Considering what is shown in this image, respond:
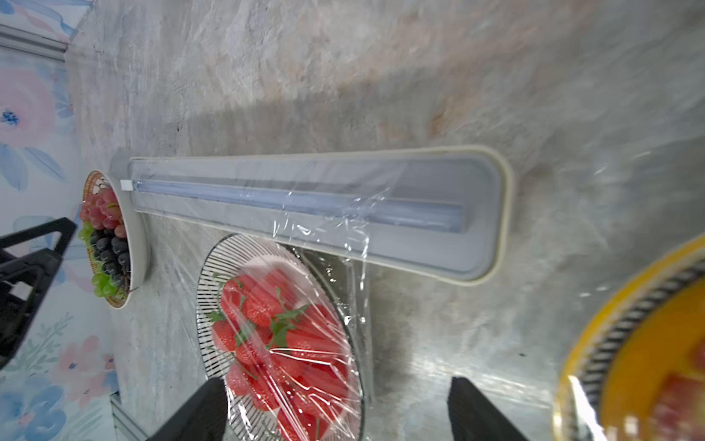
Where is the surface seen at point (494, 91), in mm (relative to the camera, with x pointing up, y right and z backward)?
(67, 79, -166)

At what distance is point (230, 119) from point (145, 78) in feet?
0.643

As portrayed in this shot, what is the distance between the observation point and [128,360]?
53.8 centimetres

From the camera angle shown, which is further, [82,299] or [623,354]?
[82,299]

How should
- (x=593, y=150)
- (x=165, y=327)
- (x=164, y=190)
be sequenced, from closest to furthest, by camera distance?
(x=593, y=150), (x=164, y=190), (x=165, y=327)

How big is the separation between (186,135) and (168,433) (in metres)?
0.346

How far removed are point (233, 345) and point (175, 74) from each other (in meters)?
0.301

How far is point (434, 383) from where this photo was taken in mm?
199

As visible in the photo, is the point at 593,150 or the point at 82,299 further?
the point at 82,299

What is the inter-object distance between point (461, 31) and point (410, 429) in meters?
0.251

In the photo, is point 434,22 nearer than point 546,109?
No

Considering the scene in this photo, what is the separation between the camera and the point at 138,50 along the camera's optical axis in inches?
15.25

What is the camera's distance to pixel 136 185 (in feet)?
0.941

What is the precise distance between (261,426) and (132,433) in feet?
1.770

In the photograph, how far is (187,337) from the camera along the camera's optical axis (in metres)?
0.389

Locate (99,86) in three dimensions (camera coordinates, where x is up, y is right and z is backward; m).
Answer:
(0.211, -0.426, -0.475)

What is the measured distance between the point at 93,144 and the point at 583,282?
715mm

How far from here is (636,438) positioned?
0.125 metres

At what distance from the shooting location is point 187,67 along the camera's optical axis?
32.7 centimetres

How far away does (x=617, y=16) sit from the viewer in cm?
13.7

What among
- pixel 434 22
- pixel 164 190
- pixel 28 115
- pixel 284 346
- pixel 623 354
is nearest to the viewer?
pixel 623 354

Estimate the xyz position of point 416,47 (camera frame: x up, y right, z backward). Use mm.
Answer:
(102, 40, -187)

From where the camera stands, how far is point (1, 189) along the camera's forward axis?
0.523 metres
